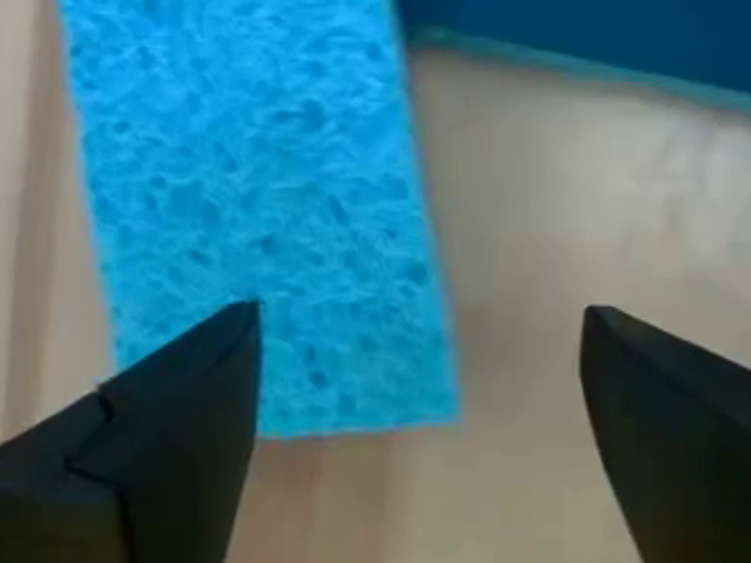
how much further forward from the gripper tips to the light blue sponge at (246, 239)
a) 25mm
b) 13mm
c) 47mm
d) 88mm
a) 25mm
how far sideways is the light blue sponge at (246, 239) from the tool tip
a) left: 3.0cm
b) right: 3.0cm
a) left: 3.0cm
